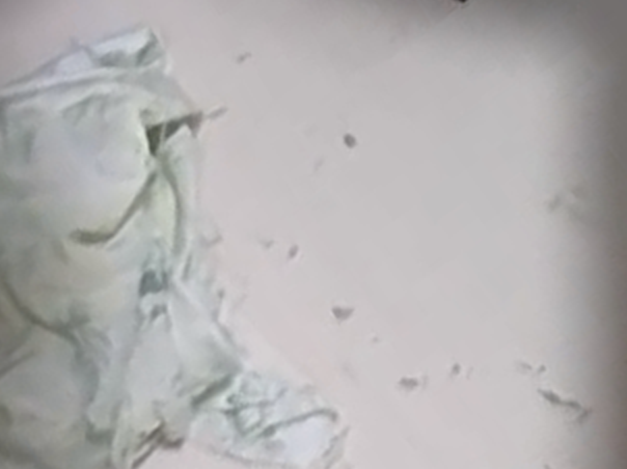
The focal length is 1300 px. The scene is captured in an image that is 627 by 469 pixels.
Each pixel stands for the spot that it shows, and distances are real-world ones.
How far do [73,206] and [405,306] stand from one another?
125 millimetres

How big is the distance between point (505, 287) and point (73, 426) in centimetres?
16.0

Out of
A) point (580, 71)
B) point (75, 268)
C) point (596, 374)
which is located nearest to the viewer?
point (75, 268)

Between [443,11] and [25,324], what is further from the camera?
[443,11]

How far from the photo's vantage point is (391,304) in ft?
1.39

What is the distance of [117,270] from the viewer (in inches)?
13.56

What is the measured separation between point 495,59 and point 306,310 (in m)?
0.13

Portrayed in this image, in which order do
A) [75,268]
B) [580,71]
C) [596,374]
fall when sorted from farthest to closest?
[580,71] > [596,374] > [75,268]

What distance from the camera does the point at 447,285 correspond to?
1.413 feet

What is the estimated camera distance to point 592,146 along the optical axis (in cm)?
46.8

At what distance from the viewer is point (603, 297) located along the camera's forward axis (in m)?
0.44

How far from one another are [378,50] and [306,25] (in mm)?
28

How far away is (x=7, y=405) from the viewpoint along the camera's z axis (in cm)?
33.3

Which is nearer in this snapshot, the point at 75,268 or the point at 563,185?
the point at 75,268

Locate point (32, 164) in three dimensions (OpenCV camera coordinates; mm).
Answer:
(-76, -19, 346)

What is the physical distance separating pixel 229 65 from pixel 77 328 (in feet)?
0.49

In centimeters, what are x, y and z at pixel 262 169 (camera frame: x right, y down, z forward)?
(-1.7, -2.2, 44.1)

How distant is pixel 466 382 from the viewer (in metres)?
0.41

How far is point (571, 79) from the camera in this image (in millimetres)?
482

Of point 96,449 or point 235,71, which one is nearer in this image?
point 96,449

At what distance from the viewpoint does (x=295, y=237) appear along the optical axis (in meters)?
0.43

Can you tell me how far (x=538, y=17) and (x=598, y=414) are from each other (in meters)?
0.16

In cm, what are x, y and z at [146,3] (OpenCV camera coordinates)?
(-6.0, -8.4, 46.6)
